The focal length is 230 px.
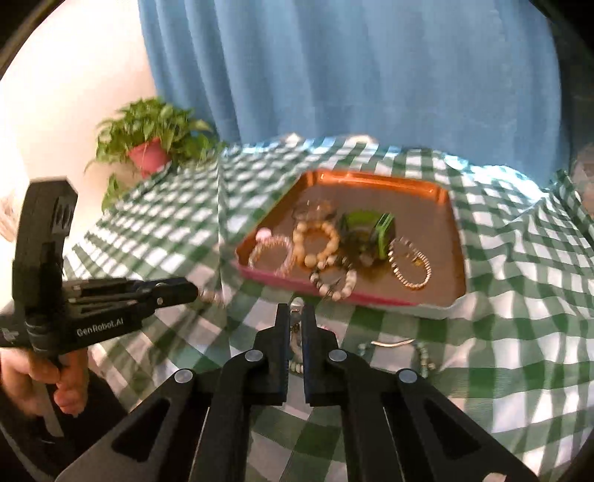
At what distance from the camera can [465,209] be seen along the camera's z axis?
0.891ft

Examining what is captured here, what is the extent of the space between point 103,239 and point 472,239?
0.719m

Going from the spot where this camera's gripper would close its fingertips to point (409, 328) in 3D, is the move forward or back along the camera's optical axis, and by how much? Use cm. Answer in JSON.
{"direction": "forward", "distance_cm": 3.6}

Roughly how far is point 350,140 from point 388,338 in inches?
20.99

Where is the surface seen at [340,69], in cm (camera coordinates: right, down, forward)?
(10.6, -43.6, 40.7)

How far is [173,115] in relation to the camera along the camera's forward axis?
1.642 ft

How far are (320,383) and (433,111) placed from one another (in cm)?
50.3

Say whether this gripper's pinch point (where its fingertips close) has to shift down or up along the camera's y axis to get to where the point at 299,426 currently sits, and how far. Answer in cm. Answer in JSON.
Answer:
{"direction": "down", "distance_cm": 8.5}

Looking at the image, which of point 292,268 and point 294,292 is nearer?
point 294,292

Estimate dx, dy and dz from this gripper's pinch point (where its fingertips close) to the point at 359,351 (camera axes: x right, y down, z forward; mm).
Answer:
(48, 41, 31)

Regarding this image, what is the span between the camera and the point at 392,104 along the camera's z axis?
36.9cm

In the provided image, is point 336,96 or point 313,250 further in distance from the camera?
point 336,96

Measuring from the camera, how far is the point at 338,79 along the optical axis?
1.404 ft

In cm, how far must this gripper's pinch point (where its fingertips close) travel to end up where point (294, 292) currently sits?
8.7

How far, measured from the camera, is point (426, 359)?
0.461ft

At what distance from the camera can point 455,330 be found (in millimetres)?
149

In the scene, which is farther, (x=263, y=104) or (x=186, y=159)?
(x=186, y=159)

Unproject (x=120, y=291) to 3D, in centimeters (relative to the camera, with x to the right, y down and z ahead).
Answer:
(-15.7, 3.6, 15.8)

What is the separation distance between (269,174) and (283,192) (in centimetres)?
10.4

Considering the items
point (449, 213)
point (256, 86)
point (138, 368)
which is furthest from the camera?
point (256, 86)

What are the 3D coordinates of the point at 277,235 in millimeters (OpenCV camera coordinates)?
(-23, -21, 288)

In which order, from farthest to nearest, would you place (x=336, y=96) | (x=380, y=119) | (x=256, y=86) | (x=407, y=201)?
1. (x=256, y=86)
2. (x=336, y=96)
3. (x=380, y=119)
4. (x=407, y=201)

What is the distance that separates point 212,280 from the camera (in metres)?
0.246

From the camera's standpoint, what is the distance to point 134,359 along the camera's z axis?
0.176 meters

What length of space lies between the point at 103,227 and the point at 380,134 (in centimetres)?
76.4

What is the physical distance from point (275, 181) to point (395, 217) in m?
0.232

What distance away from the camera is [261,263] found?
0.835 feet
